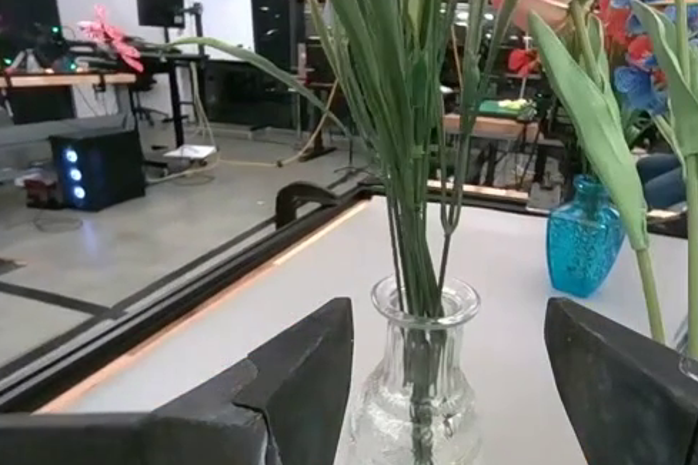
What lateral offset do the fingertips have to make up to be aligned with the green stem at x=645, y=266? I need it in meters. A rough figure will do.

0.09 right

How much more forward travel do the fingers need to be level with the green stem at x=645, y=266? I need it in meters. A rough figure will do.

0.08

